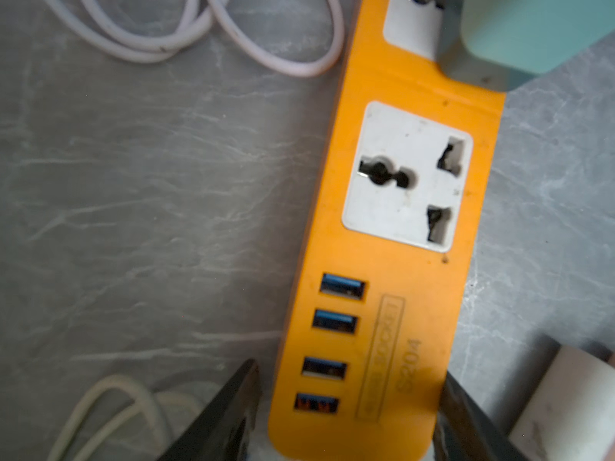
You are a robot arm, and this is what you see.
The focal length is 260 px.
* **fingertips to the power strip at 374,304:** 0.039 m
